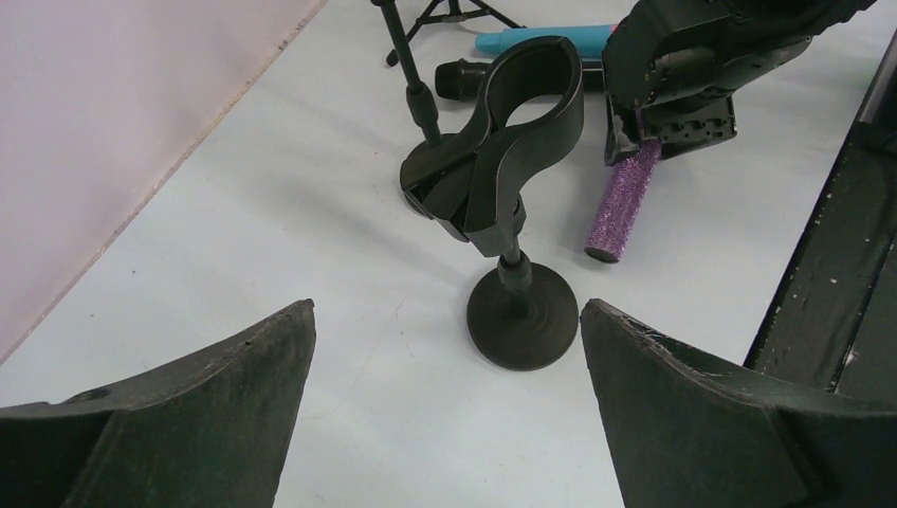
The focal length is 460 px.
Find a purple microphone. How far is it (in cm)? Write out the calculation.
Pixel: (630, 179)
Endpoints: (605, 191), (640, 205)
Size in the image = √((640 − 605)² + (205 − 191)²) = 38 px
Physical size ≈ 3.7 cm
Distance from the camera = focal length × physical size ÷ size in the image = 460 × 3.7 ÷ 38 = 44.8 cm
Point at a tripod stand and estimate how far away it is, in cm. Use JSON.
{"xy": [424, 20], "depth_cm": 60.7}
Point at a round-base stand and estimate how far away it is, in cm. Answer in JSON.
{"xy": [525, 341], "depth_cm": 43.7}
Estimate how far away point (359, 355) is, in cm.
47.5
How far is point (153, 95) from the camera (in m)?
0.58
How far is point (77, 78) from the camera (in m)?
0.51
